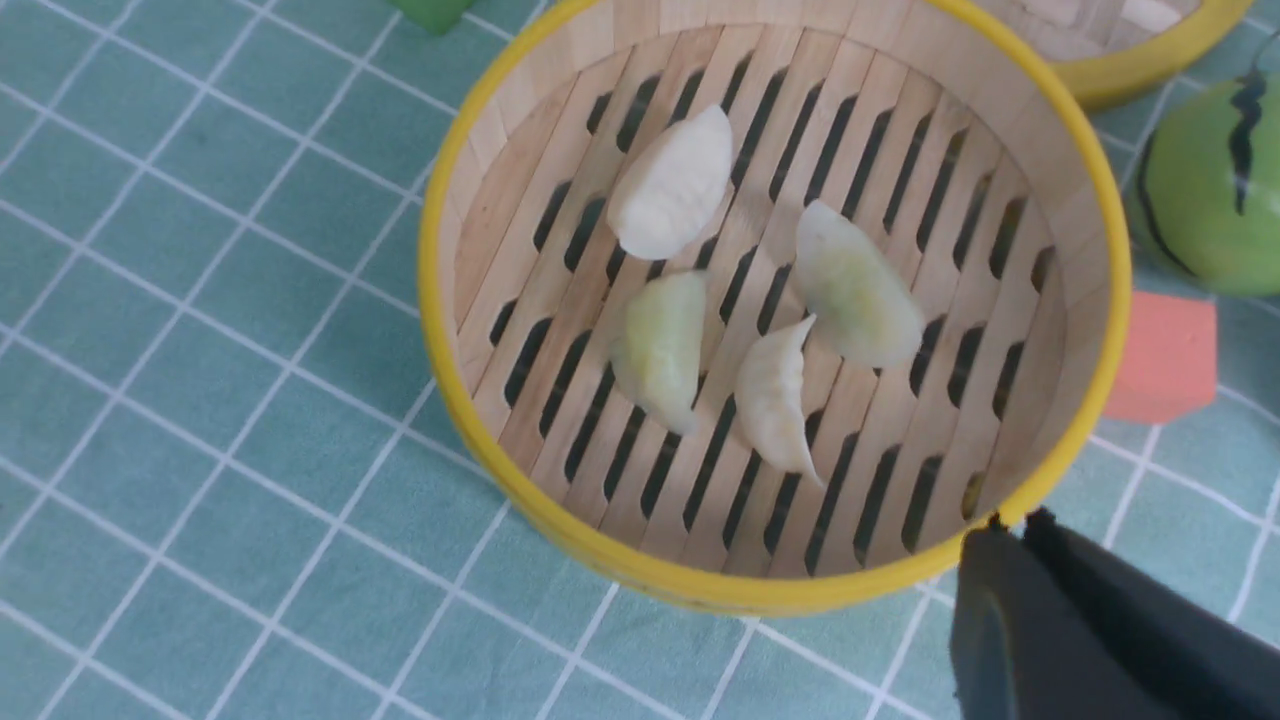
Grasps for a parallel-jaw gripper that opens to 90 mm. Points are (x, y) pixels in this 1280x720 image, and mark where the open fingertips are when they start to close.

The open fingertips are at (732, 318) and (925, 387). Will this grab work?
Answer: Yes

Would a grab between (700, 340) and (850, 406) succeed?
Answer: No

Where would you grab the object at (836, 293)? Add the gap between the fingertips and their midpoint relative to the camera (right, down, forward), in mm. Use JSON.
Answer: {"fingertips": [[726, 316], [930, 395]], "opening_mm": 72, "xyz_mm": [56, -7, 303]}

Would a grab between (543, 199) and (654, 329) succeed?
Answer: No

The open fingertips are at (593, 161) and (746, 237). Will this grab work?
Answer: Yes

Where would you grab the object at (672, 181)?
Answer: [[608, 157], [727, 241]]

